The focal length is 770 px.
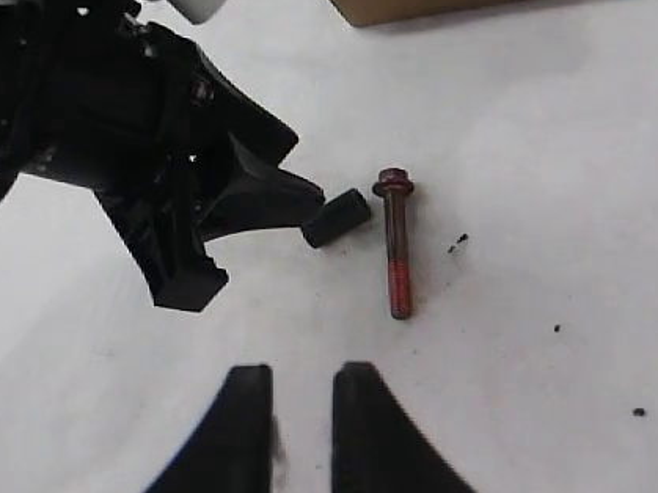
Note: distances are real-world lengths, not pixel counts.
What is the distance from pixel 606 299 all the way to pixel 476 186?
8.2cm

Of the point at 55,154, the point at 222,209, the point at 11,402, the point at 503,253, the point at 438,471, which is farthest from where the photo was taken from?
the point at 11,402

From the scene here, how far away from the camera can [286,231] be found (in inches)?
16.31

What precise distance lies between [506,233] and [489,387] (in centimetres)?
7.0

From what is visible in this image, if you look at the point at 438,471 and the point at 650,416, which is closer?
the point at 438,471

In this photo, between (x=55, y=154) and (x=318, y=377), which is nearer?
(x=55, y=154)

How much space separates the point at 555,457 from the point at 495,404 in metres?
0.031

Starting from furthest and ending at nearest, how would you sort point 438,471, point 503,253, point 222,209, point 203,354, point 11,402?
1. point 11,402
2. point 203,354
3. point 503,253
4. point 222,209
5. point 438,471

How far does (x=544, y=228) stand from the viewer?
1.122 ft

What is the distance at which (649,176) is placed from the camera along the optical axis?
328 millimetres

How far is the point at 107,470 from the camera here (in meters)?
0.411

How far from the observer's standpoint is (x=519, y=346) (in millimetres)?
327

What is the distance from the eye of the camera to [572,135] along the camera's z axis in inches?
13.90

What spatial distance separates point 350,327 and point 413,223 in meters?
0.059

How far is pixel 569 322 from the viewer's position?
32.0 cm

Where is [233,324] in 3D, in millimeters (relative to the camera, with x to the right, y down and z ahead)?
(-51, 41, 408)

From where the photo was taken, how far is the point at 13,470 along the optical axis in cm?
44.5

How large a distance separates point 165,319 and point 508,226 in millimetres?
198

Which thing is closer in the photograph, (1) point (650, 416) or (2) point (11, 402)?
(1) point (650, 416)

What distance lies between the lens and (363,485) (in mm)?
93

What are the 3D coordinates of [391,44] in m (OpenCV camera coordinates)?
(0.035, -0.113, 0.430)

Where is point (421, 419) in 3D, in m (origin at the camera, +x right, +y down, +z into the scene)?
(0.039, 0.074, 0.335)

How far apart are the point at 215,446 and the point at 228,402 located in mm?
12
